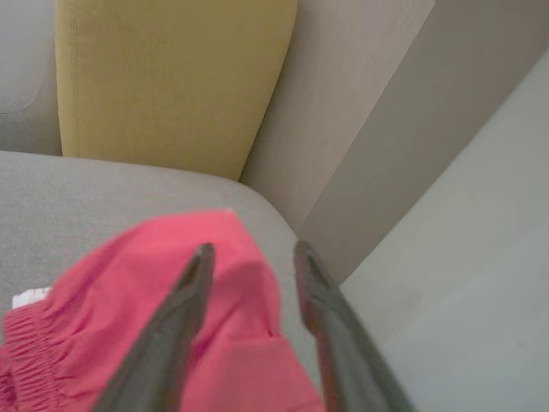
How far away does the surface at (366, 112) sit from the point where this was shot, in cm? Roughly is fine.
Roughly 35 cm.
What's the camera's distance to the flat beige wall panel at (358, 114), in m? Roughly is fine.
The flat beige wall panel at (358, 114) sits about 0.36 m away.
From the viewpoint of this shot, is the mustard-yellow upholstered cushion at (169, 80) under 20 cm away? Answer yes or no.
no
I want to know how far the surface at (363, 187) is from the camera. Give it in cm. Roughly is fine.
The camera is 43 cm from the surface at (363, 187).
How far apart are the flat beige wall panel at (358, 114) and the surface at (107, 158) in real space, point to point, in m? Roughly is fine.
Somewhere around 0.36 m.
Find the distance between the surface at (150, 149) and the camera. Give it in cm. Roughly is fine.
Around 43 cm.
